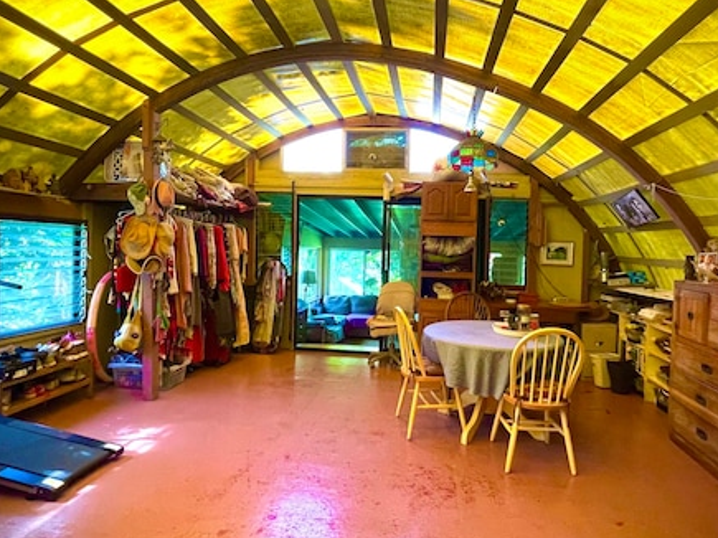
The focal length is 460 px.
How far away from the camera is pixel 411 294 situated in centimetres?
552

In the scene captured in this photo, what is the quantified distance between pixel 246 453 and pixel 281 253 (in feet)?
12.0

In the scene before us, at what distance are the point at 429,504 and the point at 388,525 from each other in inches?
11.9

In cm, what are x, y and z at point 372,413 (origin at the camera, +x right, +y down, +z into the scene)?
(13, 120, 387)

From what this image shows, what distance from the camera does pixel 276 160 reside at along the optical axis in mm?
6505

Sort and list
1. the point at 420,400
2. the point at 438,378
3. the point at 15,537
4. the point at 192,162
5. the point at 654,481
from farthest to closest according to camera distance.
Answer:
the point at 192,162 → the point at 420,400 → the point at 438,378 → the point at 654,481 → the point at 15,537

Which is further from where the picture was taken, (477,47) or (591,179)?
(591,179)

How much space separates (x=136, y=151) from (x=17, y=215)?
1.09 meters

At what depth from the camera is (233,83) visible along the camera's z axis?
4708 millimetres

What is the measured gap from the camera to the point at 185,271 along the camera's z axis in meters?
4.50

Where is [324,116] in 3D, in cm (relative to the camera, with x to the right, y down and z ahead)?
(-44, -204, 609)

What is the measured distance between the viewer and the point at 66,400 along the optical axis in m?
4.24

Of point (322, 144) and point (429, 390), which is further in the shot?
point (322, 144)

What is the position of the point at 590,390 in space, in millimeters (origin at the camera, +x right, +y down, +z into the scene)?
(2451, 1276, 4672)

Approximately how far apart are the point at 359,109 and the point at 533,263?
3089mm

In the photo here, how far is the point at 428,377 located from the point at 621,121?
2.53 metres

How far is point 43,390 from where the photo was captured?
3854mm

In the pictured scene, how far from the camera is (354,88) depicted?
208 inches

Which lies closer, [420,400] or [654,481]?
[654,481]

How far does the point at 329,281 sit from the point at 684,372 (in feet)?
22.8

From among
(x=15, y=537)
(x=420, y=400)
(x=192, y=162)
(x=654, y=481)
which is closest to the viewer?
(x=15, y=537)

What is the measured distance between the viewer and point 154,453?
3150 millimetres

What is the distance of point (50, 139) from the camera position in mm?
4143
